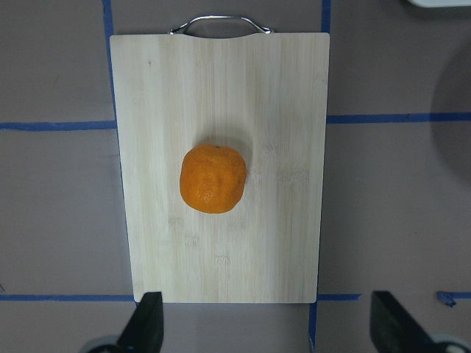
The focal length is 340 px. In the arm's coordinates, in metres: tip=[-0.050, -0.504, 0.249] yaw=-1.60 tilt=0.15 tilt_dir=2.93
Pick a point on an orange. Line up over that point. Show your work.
Orange: at (214, 179)
Going straight down, the gripper lands at: (253, 171)
Gap right in the picture ≈ -0.040 m
Gap up in the picture ≈ 0.008 m, after correcting for the viewing angle (in raw pixels, the point is below the landing spot)
Picture right, in the arm's axes = (cos(yaw), sin(yaw)) = (cos(-1.60), sin(-1.60)) = (-0.029, -1.000)
Picture up, in the arm's axes = (-sin(yaw), cos(yaw)) = (1.000, -0.029)
Move = gap right · picture right + gap up · picture up = -0.040 · (-0.029, -1.000) + 0.008 · (1.000, -0.029) = (0.009, 0.040) m
Goal = tip + move = (-0.050, -0.504) + (0.009, 0.040) = (-0.041, -0.464) m
Distance to move = √(0.009² + 0.040²) = 0.041 m
Already lined up (within 0.02 m)? 0.041 ≥ 0.02, so no
